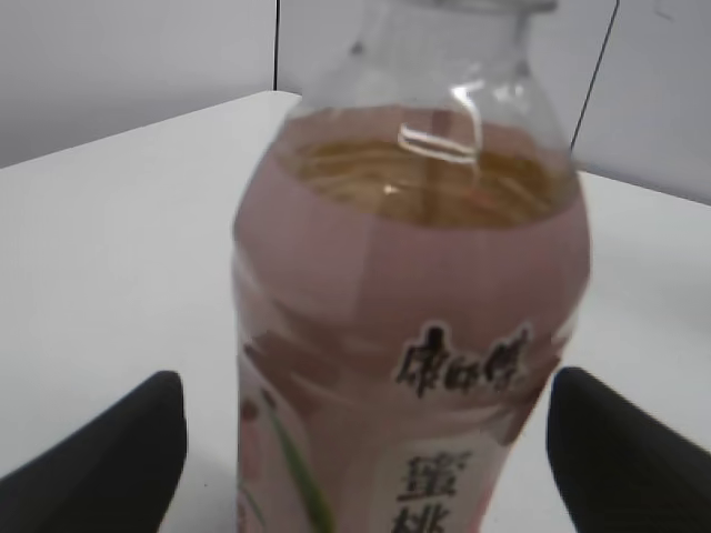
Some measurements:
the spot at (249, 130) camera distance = 58 centimetres
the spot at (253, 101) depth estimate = 67 centimetres
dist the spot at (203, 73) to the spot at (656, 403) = 57 centimetres
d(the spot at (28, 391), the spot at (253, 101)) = 49 centimetres
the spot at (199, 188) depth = 45 centimetres
